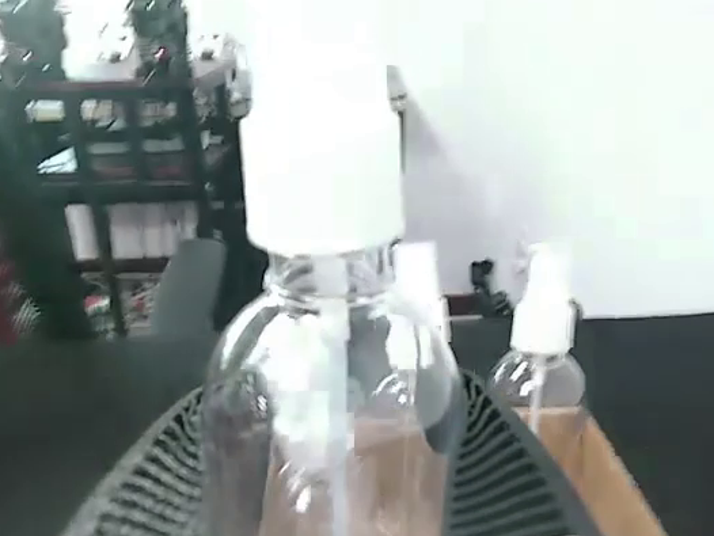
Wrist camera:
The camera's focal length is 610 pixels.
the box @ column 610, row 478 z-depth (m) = 0.272
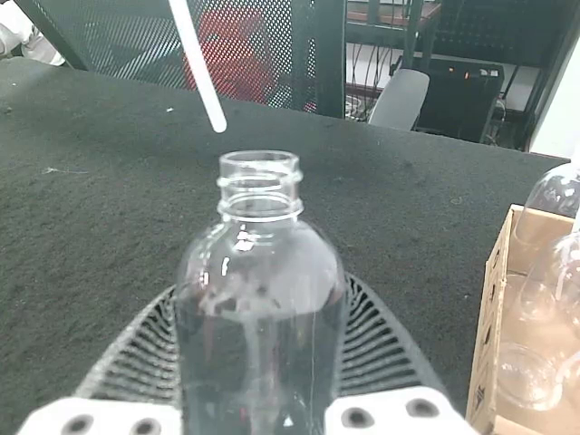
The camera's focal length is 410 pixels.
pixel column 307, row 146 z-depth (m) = 0.397
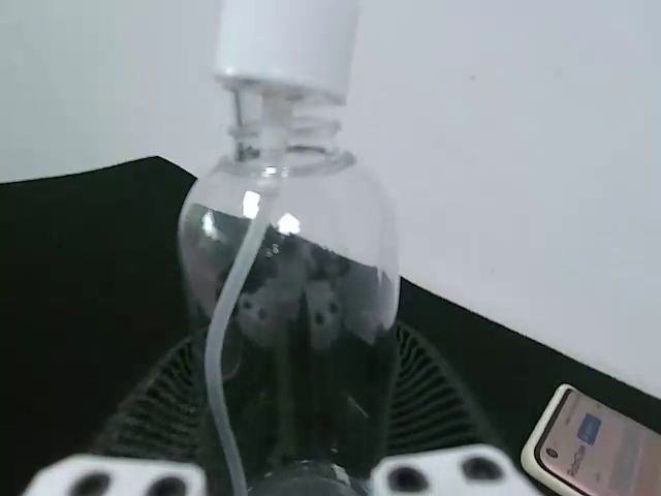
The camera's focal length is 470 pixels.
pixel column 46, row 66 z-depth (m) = 0.557
